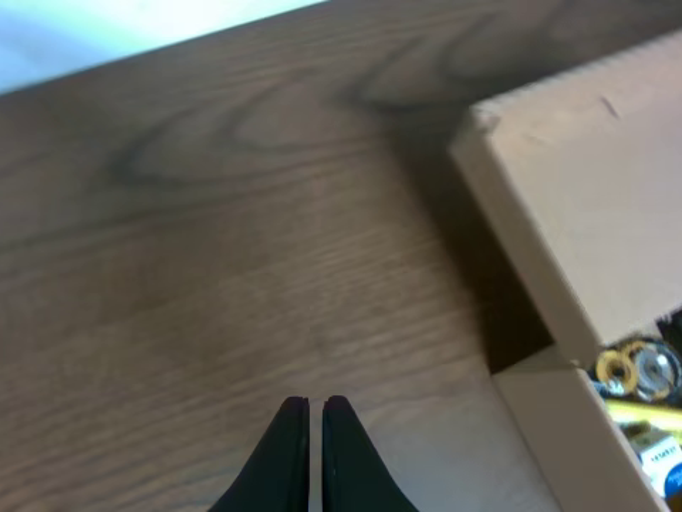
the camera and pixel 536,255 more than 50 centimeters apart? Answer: no
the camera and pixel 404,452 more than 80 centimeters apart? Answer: no
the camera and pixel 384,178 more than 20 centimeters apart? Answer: yes
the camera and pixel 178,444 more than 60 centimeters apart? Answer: no
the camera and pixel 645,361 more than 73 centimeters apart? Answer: no
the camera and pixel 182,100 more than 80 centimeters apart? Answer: no
